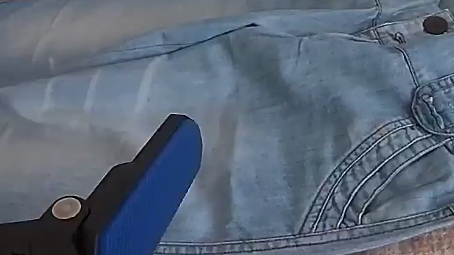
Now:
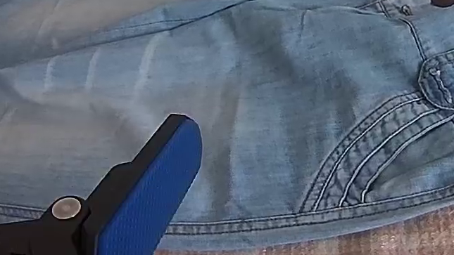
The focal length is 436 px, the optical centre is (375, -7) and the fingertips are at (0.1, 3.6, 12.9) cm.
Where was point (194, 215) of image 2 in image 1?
[196, 236]
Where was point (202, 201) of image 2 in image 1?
[203, 223]
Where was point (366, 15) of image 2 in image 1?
[360, 42]
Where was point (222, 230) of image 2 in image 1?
[224, 250]
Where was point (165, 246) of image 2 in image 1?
out of view
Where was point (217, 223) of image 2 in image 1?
[218, 243]
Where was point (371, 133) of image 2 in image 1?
[367, 158]
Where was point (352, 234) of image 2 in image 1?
out of view
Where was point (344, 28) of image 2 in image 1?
[339, 55]
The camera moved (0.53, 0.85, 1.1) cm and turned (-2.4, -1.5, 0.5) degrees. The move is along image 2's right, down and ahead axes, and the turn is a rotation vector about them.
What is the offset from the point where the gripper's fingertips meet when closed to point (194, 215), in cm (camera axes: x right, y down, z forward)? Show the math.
Match in image 1: (196, 236)
Lens distortion: too large to triangulate
Estimated depth ~ 24.2 cm
Right of the camera ~ -12.0 cm
Down from the camera ~ 14.7 cm
Offset = (right, down, depth) - fingertips = (-12.0, 14.7, 24.2) - (0.1, 3.6, 12.9) = (-12.1, 11.1, 11.3) cm
Between the fingers? no
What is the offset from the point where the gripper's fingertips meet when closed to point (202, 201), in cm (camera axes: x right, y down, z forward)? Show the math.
Match in image 1: (203, 223)
Lens distortion: too large to triangulate
Estimated depth ~ 25.1 cm
Right of the camera ~ -11.6 cm
Down from the camera ~ 14.0 cm
Offset = (right, down, depth) - fingertips = (-11.6, 14.0, 25.1) - (0.1, 3.6, 12.9) = (-11.7, 10.4, 12.2) cm
Between the fingers? no
